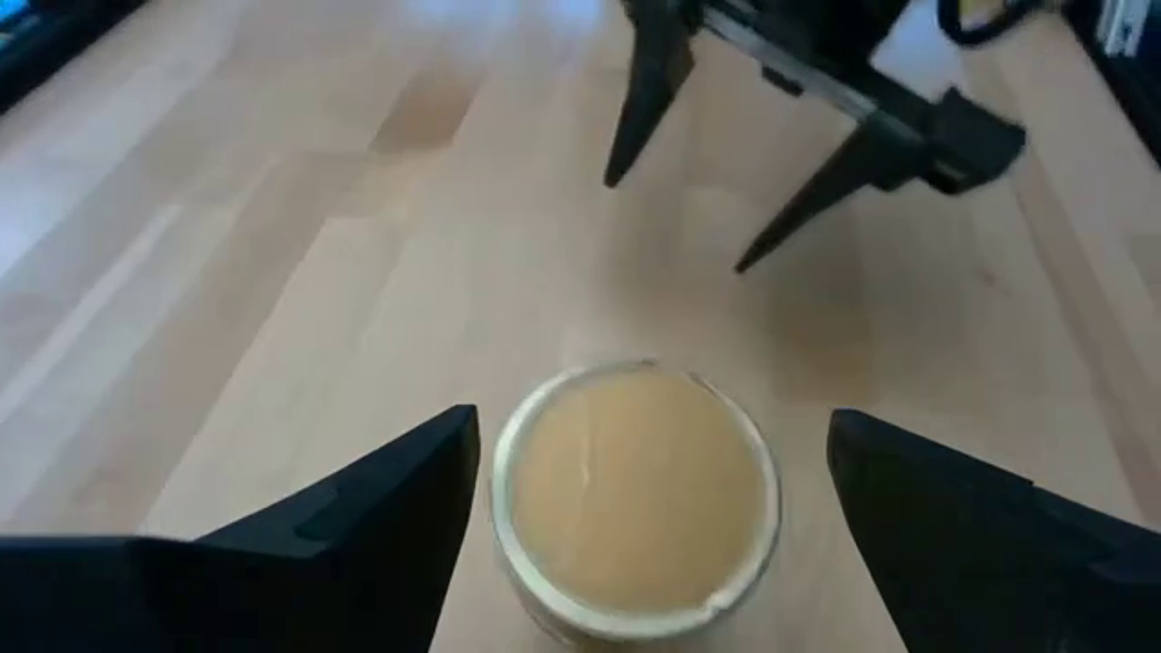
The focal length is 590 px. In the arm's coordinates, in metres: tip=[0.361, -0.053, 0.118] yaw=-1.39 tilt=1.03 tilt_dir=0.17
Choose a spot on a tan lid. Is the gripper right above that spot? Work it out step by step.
Tan lid: at (635, 499)
Spot straight below the gripper: (634, 469)
Error right in the image: about 0.001 m
Error up in the image: about -0.006 m
Image right, in the arm's axes = (cos(yaw), sin(yaw)) = (cos(-1.39), sin(-1.39)) = (0.180, -0.984)
Image up, in the arm's axes = (-sin(yaw), cos(yaw)) = (0.984, 0.180)
Move = error right * image right + error up * image up = 0.001 * (0.180, -0.984) + (-0.006) * (0.984, 0.180) = (-0.006, -0.002) m
New position = tip + move = (0.361, -0.053) + (-0.006, -0.002) = (0.355, -0.055) m
Length of the move = sqrt((-0.006)^2 + (-0.002)^2) = 0.006 m
Lined up (within 0.02 m)? 0.006 < 0.02, so yes
